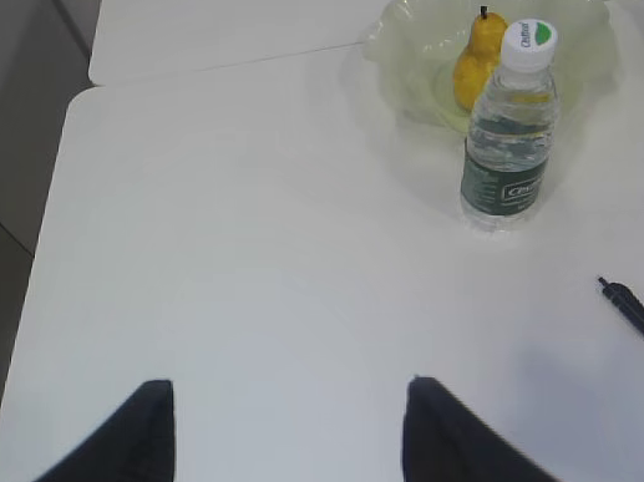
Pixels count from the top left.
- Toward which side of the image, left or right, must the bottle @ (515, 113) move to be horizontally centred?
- Left.
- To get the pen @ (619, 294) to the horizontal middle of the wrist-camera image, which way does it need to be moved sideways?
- Left.
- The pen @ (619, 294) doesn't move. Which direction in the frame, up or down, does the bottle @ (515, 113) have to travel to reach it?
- Down.
